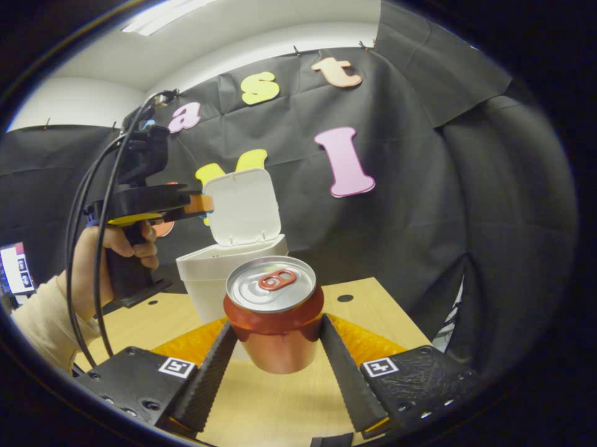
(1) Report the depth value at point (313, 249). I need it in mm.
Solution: about 709 millimetres
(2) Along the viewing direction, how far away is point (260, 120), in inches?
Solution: about 29.2 inches
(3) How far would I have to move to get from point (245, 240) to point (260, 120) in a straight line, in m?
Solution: about 0.613 metres
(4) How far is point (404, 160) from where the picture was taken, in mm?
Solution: about 625 millimetres
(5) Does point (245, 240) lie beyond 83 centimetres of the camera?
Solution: no
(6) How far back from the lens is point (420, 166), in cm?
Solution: about 61.1 centimetres
